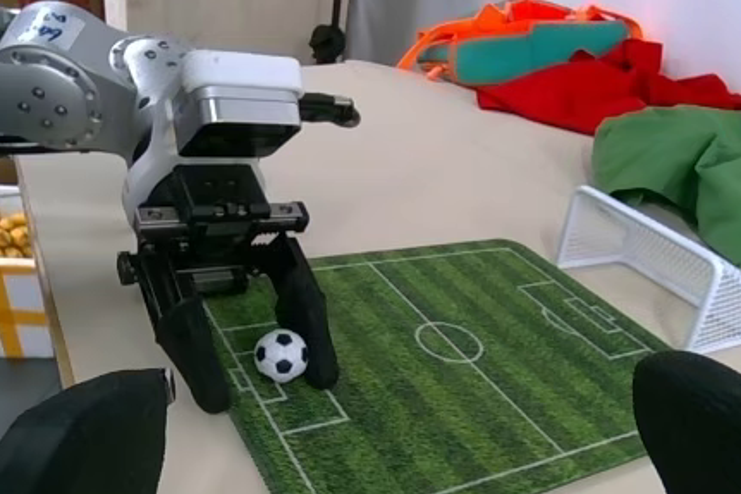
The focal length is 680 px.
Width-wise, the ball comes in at 2.2 centimetres.
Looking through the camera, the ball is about 28.9 centimetres away.
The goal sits 42.8 centimetres from the camera.
